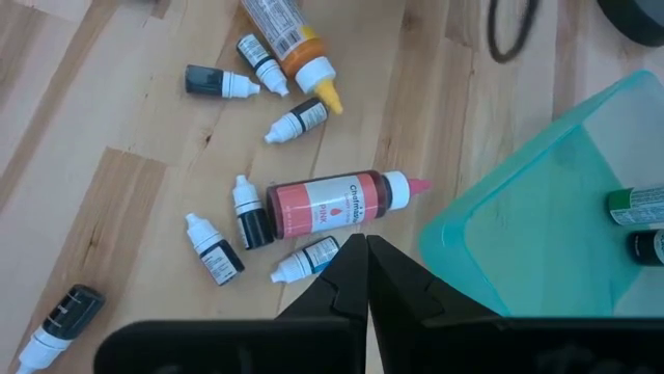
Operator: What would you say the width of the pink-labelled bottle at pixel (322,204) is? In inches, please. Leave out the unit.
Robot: 1.3
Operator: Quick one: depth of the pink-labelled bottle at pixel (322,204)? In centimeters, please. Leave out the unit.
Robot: 21.2
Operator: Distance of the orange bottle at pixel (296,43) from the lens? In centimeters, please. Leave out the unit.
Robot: 23.1
